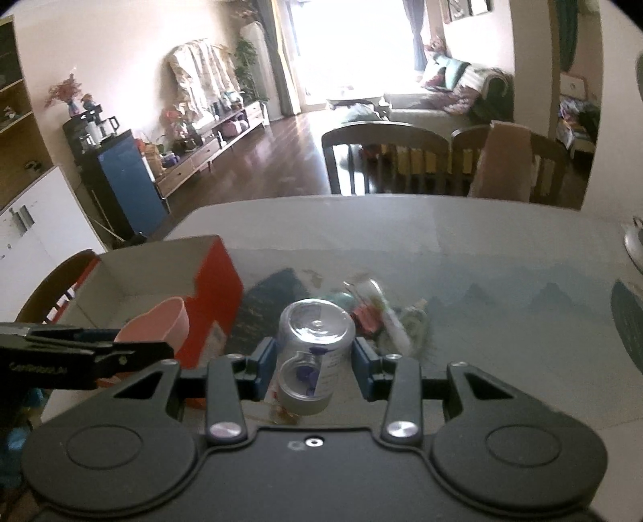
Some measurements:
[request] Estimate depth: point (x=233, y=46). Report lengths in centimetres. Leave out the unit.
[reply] 340.7
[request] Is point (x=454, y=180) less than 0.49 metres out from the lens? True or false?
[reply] false
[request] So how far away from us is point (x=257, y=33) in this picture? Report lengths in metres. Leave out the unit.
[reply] 3.384
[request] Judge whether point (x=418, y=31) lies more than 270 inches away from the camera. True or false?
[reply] false
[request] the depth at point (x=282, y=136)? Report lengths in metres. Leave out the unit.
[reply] 3.633
